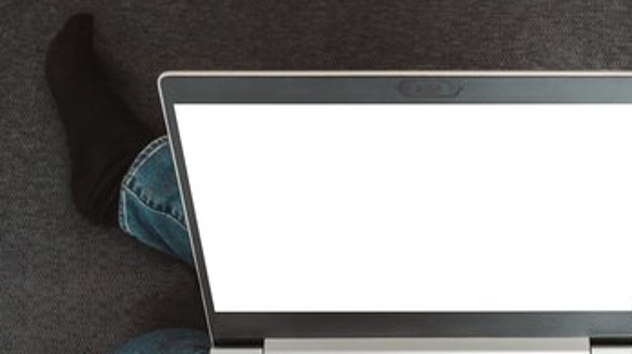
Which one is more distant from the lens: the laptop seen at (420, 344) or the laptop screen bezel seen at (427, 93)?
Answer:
Between the laptop screen bezel seen at (427, 93) and the laptop seen at (420, 344), the one that lies farther from the camera is the laptop.
